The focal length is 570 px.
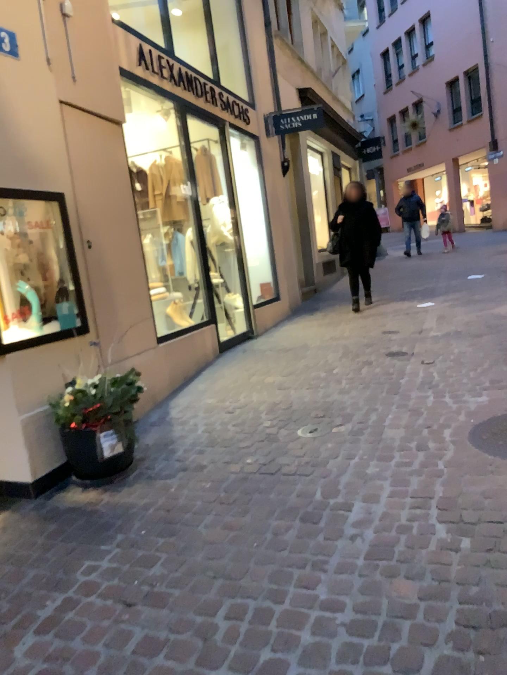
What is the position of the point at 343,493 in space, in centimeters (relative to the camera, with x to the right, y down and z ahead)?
(43, 78, 271)

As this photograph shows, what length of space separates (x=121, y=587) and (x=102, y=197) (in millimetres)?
2676

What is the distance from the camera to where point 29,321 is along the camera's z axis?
10.9ft

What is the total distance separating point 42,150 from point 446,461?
2897 mm

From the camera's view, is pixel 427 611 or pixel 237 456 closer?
pixel 427 611

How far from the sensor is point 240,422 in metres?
3.85

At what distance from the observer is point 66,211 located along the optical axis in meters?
3.62

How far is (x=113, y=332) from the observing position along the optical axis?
13.2 ft

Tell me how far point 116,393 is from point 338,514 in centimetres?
143

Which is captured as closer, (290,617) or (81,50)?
(290,617)

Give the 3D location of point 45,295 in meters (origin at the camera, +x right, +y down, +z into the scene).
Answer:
(-1.28, -0.22, 3.52)

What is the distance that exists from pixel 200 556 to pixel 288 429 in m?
1.37

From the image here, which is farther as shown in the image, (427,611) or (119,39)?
(119,39)

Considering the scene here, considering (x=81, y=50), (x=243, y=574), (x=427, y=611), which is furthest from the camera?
(x=81, y=50)

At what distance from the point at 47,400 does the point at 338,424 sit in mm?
1756

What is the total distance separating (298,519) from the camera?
99.5 inches

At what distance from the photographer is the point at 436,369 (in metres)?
4.35

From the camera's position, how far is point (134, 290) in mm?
4352

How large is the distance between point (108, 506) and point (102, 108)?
2734 millimetres

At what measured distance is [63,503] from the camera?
118 inches

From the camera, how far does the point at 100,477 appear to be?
10.5 ft

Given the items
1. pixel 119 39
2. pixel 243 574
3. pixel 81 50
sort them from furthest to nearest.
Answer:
pixel 119 39 > pixel 81 50 > pixel 243 574

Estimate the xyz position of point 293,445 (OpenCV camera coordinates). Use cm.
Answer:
(24, 68, 335)
